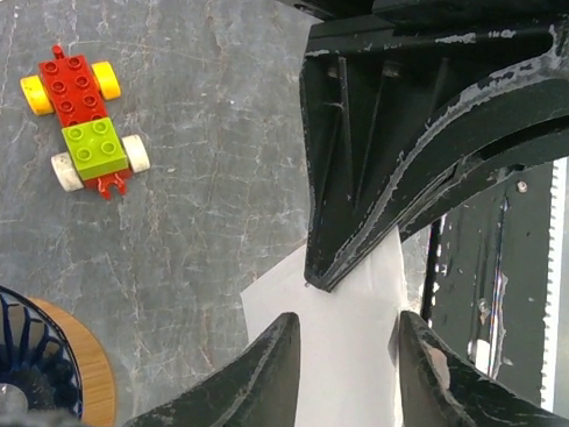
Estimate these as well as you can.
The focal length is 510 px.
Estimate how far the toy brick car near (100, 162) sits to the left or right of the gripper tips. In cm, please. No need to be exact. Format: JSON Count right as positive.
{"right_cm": -17}
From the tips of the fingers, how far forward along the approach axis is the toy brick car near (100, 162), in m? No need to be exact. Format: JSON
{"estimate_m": 0.19}
